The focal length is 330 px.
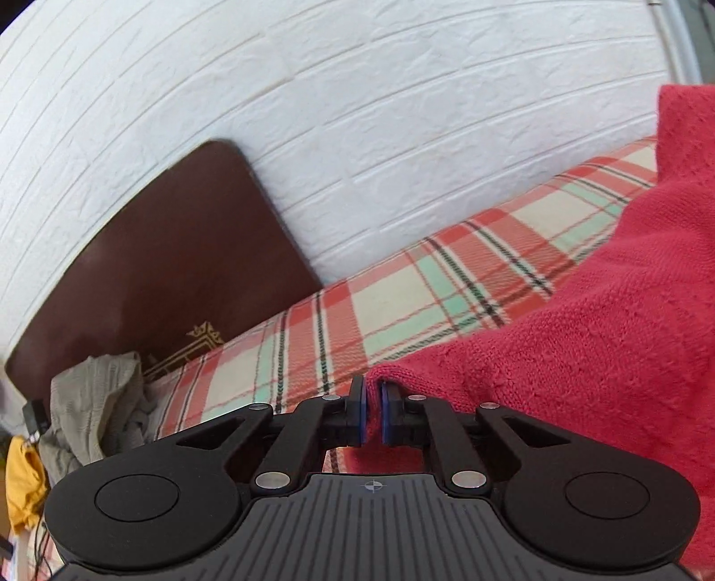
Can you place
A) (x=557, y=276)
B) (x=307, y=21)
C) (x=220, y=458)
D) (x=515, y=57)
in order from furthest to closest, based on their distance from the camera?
(x=515, y=57)
(x=307, y=21)
(x=557, y=276)
(x=220, y=458)

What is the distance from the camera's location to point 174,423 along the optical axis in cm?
33.9

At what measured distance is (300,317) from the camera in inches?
15.41

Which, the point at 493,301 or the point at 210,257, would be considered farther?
the point at 210,257

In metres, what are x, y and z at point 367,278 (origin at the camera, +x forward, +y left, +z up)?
(0.388, 0.004, 0.028)

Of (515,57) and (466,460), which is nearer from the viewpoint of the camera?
(466,460)

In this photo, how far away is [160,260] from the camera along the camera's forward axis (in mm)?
387

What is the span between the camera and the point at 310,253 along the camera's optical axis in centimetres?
43.6

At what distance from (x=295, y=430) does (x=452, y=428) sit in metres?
0.04

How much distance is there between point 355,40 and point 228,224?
278 mm

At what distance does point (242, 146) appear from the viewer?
35.4 centimetres

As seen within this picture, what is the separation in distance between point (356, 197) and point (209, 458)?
1.263 feet

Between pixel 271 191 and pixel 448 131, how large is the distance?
0.24 metres

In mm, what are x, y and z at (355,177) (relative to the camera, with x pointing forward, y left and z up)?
(396, 20, 156)

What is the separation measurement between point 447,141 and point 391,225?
0.14 metres

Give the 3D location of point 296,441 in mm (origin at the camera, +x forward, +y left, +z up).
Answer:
(75, 18, -34)

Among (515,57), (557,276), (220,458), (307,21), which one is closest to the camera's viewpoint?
(220,458)

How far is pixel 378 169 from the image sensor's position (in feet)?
1.29

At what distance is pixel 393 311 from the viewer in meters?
0.32

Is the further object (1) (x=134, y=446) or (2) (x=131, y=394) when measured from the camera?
(2) (x=131, y=394)

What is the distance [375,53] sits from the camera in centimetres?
31.9

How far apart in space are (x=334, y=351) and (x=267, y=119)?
28.1 centimetres

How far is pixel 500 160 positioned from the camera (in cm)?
40.4
